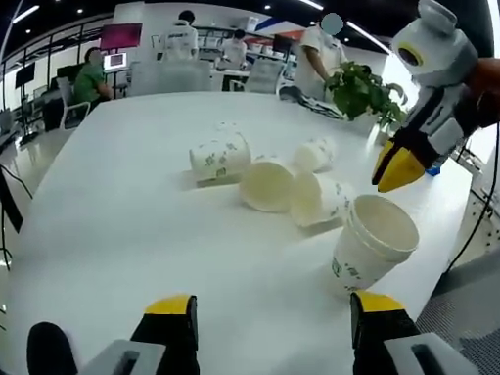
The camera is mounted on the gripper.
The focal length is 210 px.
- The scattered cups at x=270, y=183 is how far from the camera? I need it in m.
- 0.275 metres
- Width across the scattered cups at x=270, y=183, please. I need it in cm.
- 6.6 centimetres
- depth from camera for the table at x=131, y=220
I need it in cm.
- 22.7 centimetres
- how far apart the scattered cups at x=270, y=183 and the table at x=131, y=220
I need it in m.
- 0.196 metres
